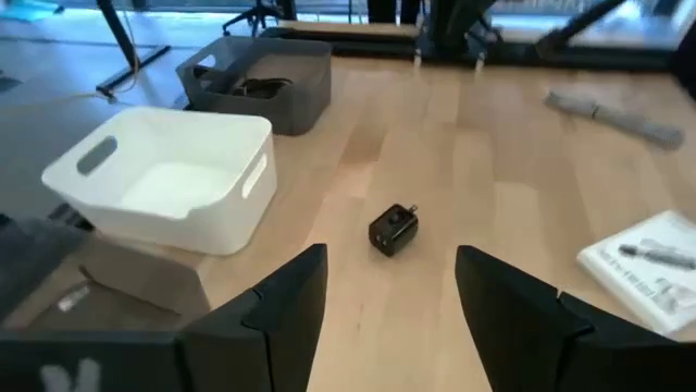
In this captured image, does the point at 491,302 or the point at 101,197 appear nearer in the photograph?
the point at 491,302

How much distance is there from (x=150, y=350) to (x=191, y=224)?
1.006 feet

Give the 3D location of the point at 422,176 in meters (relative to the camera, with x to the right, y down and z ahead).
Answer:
(0.086, -0.027, 0.424)

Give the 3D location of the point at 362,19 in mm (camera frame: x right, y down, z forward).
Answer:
(30, -478, 929)

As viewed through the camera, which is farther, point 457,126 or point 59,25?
point 59,25

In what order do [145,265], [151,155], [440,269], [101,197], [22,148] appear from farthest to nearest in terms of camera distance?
[22,148] > [151,155] > [101,197] > [440,269] > [145,265]

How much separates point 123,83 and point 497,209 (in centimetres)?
295.9

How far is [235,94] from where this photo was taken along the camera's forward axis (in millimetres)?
564

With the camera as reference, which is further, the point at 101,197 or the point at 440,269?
the point at 101,197

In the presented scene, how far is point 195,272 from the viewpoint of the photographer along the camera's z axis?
0.798 feet

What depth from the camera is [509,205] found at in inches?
15.13

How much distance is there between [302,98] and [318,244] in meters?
0.387

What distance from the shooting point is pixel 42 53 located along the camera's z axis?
2974 mm

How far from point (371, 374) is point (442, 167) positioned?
10.21 inches

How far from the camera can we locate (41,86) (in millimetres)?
2555

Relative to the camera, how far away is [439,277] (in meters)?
0.325

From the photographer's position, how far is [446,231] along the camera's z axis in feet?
1.191

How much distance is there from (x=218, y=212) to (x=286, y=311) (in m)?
0.261

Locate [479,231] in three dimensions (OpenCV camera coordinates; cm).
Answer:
(13.1, 3.2, 36.1)

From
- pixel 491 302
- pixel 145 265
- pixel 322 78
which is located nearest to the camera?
pixel 491 302

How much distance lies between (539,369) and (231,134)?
15.51 inches

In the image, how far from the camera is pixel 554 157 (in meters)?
0.437

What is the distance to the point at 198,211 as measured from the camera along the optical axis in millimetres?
298
